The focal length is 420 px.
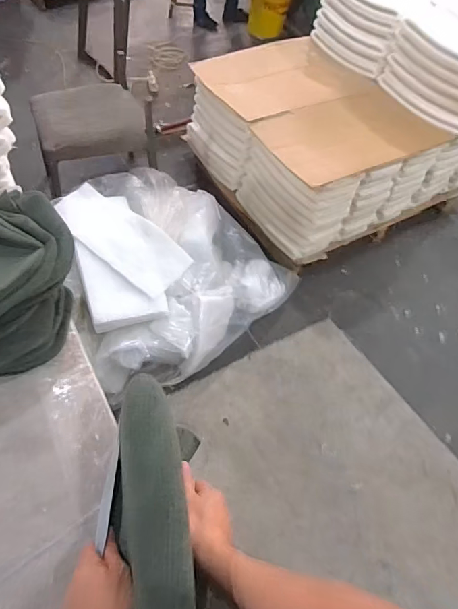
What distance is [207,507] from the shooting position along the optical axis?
567mm

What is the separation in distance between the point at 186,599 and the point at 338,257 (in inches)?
68.61

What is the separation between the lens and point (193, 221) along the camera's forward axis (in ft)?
5.619

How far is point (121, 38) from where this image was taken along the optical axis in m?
2.219

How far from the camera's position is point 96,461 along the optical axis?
66.7 cm

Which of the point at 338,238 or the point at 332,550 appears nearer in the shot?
the point at 332,550

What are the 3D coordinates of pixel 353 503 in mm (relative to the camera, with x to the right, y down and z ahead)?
(370, 620, 1446)

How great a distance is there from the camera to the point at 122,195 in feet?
5.567

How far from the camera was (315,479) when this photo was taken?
4.790ft

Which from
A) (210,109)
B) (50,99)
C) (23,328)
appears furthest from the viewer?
(210,109)

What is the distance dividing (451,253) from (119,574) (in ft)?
6.975

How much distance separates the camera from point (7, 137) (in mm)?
783

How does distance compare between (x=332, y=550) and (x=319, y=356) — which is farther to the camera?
(x=319, y=356)

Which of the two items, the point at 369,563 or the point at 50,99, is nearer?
the point at 369,563

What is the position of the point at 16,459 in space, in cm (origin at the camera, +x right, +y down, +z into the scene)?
(-34.5, 24.8, 64.2)

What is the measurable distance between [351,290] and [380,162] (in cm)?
55.1

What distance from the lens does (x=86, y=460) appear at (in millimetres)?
665

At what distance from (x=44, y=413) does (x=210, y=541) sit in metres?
0.354

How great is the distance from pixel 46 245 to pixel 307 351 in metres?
1.246

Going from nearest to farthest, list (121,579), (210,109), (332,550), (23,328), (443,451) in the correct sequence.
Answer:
(121,579)
(23,328)
(332,550)
(443,451)
(210,109)

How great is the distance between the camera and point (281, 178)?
5.716 feet

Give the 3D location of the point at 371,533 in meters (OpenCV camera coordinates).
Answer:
(0.417, 0.695, 1.422)

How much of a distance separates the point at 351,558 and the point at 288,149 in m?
1.448
